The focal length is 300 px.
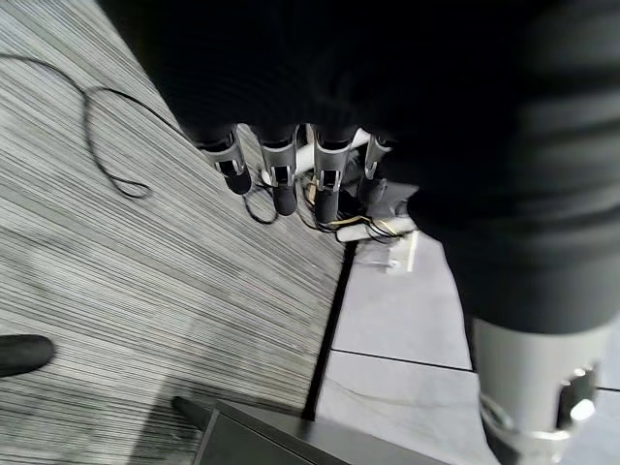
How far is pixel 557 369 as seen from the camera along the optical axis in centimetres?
7.5

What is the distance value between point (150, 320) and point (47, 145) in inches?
15.06

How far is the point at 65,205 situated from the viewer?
562 mm

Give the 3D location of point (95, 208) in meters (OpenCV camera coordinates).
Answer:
(-0.434, -0.080, 0.595)

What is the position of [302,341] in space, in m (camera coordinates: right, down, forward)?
(-0.044, 0.299, 0.980)

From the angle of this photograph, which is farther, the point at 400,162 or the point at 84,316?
the point at 84,316

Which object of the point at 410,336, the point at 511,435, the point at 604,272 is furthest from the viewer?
the point at 410,336

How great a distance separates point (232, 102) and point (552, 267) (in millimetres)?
79

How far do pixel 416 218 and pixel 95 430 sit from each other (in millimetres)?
764

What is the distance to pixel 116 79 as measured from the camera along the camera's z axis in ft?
2.062

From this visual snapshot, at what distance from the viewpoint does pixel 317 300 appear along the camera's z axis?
3.388 feet

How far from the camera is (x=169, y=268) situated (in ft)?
2.267

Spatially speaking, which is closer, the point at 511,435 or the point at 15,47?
the point at 511,435

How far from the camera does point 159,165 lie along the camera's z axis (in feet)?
2.243

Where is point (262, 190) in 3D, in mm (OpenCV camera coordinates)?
(-158, -173, 878)

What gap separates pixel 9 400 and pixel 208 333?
35.8cm

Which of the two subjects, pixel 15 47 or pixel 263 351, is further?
pixel 263 351

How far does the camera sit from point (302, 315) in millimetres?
983

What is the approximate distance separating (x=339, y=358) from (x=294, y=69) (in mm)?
917

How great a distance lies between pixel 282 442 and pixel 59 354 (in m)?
0.455

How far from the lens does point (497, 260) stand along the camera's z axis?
6.5 cm

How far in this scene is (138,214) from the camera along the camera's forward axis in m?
0.650

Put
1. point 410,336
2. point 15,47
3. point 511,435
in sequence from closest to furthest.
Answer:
point 511,435, point 15,47, point 410,336
